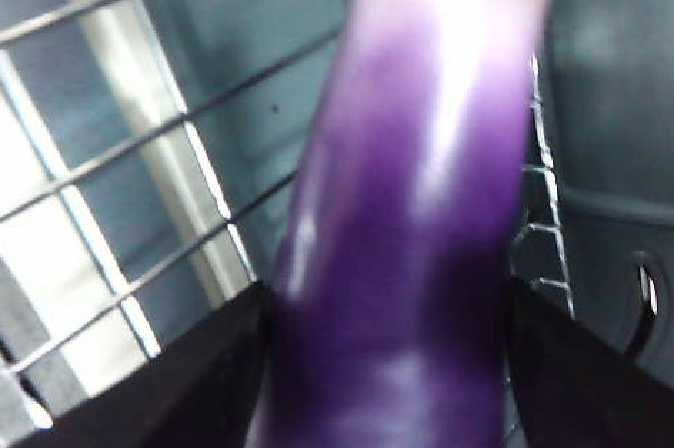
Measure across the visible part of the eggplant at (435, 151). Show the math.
True size ≈ 3.4 cm
Edge pixels: (311, 138), (522, 161)
Apparent size = √((522 - 311)² + (161 - 138)²) = 212 px
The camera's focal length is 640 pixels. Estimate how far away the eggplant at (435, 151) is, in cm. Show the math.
Distance = focal length · true size / apparent size = 640 · 3.4 / 212 = 10.3 cm
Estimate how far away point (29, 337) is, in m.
0.177
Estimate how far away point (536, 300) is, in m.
0.109
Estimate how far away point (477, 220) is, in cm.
10.0
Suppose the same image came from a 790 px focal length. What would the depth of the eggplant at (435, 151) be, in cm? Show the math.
Distance = focal length · true size / apparent size = 790 · 3.4 / 212 = 12.7 cm
